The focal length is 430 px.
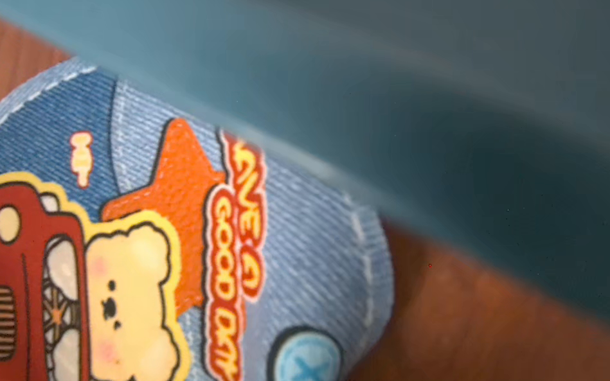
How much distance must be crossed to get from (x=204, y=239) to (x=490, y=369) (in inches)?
2.52

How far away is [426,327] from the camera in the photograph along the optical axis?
0.287 feet

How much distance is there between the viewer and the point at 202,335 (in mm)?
97

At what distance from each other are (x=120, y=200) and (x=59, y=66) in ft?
0.133

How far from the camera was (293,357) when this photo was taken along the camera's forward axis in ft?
0.279

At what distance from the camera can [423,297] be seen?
0.088 metres

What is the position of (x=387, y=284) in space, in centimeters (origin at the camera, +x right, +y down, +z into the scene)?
(1.6, 1.8, 8.8)

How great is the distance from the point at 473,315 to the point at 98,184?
0.302ft

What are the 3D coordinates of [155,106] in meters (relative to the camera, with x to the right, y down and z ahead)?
(-0.038, -0.020, 0.106)

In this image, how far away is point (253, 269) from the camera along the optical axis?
0.305 feet

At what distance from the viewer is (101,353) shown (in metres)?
0.105

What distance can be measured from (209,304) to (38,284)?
0.170 feet

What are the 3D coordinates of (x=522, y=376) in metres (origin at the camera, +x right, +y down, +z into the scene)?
(0.040, 0.032, 0.083)

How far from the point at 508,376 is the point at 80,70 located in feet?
0.375

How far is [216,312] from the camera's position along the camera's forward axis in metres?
0.096

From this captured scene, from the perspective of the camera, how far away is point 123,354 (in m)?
0.103

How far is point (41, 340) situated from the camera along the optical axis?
0.359 ft

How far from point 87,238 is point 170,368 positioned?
0.038 m
